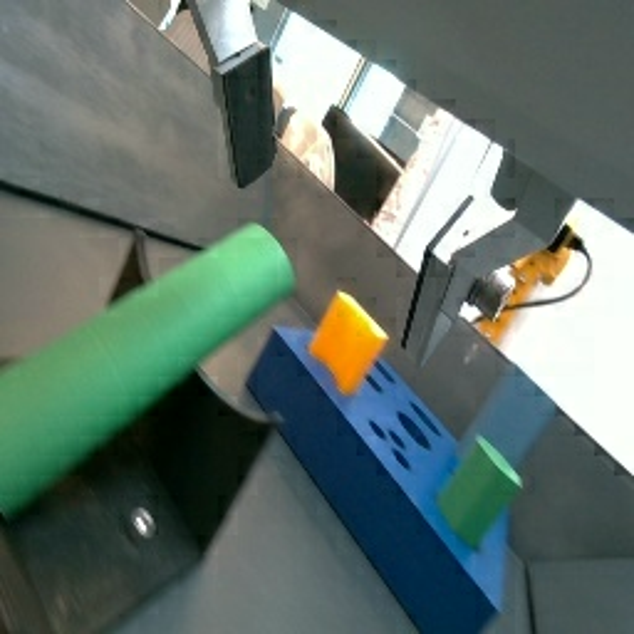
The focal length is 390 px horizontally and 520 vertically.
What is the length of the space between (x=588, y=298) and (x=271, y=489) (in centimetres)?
55.9

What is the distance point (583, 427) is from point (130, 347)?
0.61 metres

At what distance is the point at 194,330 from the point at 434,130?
59.3 cm

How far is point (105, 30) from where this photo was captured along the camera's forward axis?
16.34 inches

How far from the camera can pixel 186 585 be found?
7.28 inches

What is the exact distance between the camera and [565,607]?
39.6cm

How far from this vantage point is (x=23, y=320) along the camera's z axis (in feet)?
0.76

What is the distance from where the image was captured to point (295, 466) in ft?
1.03

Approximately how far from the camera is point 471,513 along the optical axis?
283 millimetres

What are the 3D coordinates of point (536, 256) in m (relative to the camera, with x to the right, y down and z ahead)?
(0.335, -0.067, 0.568)

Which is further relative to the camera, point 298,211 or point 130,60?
point 298,211

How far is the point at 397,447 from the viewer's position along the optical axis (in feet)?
1.09

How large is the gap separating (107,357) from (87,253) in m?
0.21

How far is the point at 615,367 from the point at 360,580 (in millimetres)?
499

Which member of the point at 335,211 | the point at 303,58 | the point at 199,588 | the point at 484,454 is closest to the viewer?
the point at 199,588

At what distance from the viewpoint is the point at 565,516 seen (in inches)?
18.93

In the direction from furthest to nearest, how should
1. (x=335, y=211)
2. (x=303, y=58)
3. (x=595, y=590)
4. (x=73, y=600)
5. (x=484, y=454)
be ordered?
(x=303, y=58)
(x=335, y=211)
(x=595, y=590)
(x=484, y=454)
(x=73, y=600)

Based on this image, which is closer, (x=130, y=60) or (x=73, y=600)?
(x=73, y=600)

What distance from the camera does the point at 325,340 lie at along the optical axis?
35.4 centimetres

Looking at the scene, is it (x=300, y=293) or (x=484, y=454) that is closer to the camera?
(x=484, y=454)

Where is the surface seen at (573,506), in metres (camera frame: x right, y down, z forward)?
(0.331, 0.179, 0.480)

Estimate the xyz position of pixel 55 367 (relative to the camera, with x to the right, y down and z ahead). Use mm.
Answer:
(-100, 15, 151)
